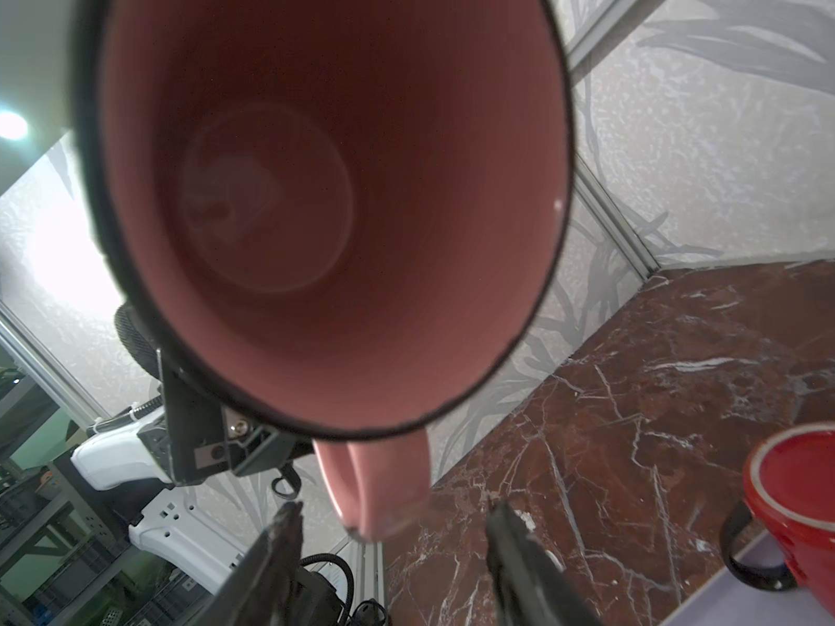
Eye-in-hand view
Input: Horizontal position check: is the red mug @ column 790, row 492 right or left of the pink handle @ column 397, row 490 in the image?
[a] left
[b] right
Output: b
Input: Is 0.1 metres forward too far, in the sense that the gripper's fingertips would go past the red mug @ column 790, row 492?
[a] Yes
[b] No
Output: a
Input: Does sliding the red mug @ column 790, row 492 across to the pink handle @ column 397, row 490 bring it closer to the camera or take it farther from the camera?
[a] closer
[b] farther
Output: a
